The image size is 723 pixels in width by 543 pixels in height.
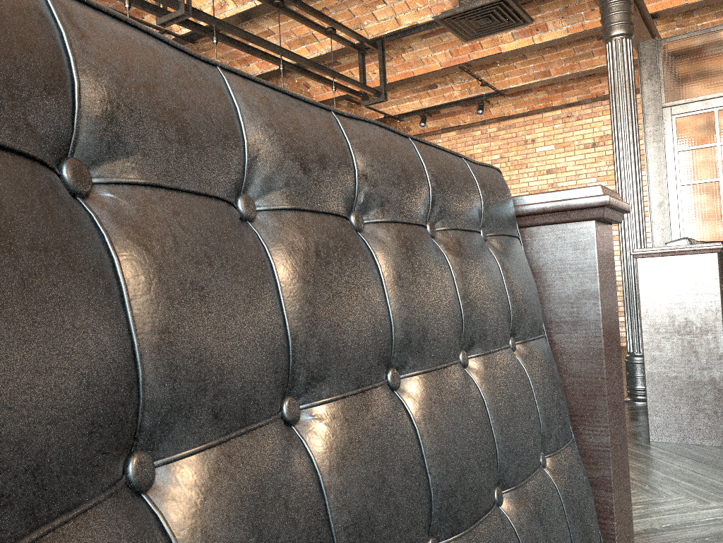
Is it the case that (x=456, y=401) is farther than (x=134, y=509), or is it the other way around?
(x=456, y=401)

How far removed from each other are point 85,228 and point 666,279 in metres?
3.87

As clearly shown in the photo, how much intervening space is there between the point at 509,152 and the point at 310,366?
384 inches

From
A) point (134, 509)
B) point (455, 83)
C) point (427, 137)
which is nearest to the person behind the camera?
point (134, 509)

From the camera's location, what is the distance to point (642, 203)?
4.92 meters

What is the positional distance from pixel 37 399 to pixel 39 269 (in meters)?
0.06

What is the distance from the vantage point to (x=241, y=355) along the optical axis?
44 cm

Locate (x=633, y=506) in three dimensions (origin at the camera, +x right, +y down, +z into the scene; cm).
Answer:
(118, 101, 270)

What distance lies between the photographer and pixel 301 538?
447mm

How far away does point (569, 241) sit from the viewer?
3.59 ft

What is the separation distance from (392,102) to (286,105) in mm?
8511

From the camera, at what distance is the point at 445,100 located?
8.54 meters

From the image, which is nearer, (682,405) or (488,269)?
(488,269)

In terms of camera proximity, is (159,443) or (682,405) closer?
(159,443)

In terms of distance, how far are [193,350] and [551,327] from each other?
0.84m

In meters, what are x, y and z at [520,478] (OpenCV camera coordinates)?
(0.21, 0.27, 0.82)

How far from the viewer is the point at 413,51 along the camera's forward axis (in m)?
7.07

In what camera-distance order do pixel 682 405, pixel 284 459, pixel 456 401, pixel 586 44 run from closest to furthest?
pixel 284 459 → pixel 456 401 → pixel 682 405 → pixel 586 44

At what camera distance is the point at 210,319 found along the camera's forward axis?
0.42 meters

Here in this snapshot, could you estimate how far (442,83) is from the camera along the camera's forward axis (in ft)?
27.1

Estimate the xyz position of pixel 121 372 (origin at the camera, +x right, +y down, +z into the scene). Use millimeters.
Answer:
(-128, 54, 333)

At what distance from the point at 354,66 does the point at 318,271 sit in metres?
7.31

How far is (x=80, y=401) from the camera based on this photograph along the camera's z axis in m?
0.29
